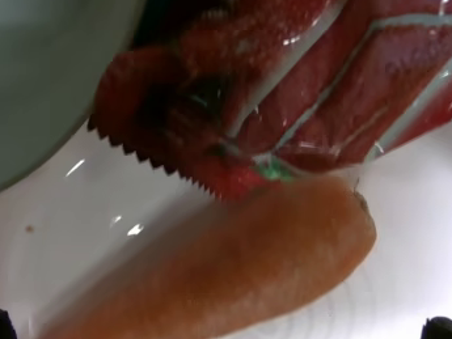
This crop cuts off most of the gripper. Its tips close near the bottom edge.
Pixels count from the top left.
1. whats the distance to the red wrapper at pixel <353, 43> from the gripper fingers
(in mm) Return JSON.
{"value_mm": 66}
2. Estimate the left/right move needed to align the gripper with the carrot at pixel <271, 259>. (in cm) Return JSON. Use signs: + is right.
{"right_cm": 1.4}
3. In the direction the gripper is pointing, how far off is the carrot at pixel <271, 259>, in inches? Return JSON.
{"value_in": 0.6}
